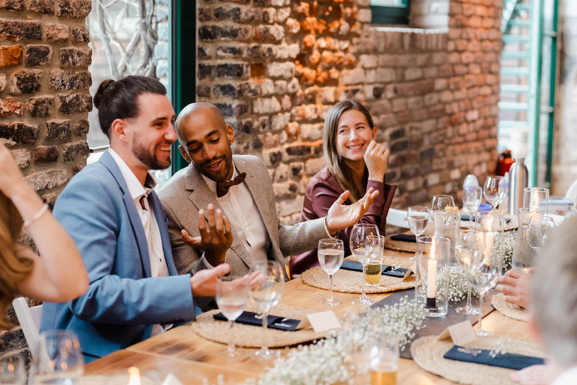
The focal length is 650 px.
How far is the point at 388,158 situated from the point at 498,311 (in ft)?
9.77

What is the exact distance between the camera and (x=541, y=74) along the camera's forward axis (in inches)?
311

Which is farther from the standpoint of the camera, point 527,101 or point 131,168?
point 527,101

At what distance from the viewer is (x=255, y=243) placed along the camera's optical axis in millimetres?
2674

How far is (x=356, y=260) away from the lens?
250cm

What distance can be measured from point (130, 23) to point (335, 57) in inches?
58.4

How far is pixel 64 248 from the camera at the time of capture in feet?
5.36

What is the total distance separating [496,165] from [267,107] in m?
3.64

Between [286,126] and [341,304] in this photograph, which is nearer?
[341,304]

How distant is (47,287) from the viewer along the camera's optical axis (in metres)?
1.66

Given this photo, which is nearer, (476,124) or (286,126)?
(286,126)

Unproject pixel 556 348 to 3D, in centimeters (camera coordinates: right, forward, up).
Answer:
(40, 98, -23)

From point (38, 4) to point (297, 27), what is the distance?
6.05 ft

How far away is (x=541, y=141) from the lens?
8016 millimetres

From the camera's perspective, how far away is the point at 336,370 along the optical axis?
4.49 feet

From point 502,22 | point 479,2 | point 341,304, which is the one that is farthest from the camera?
point 502,22

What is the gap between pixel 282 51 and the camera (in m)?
3.87

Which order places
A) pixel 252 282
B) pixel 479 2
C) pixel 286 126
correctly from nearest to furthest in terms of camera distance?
pixel 252 282, pixel 286 126, pixel 479 2

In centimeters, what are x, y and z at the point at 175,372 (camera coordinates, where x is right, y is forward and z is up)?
(-26, 149, -41)

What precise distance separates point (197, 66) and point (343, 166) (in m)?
1.02

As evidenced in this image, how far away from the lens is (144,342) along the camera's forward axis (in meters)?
1.68

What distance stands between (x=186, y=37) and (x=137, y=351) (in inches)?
90.2

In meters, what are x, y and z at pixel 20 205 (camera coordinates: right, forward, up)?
(-0.65, 1.58, -0.03)
